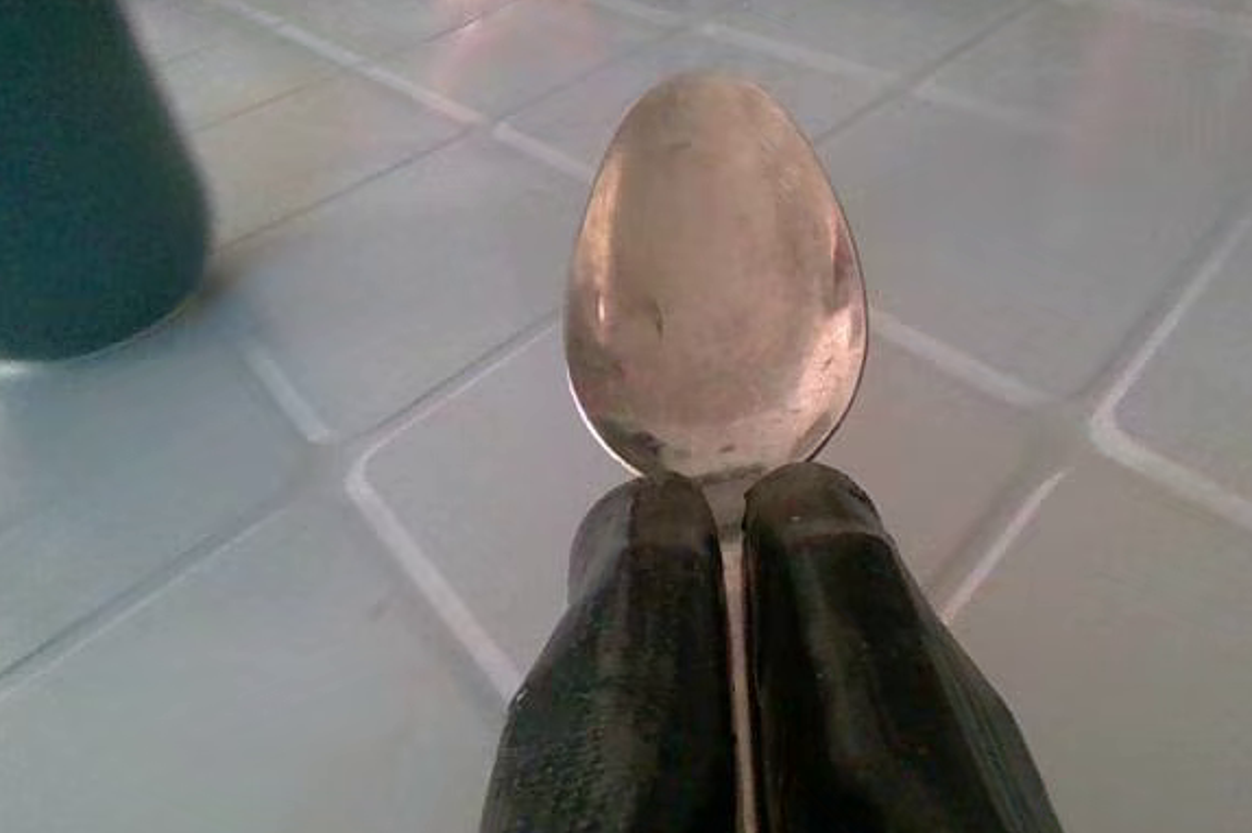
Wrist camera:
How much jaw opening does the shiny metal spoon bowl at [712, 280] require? Approx. 1.6 in
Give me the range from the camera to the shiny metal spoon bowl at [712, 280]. Approx. 4.8 in
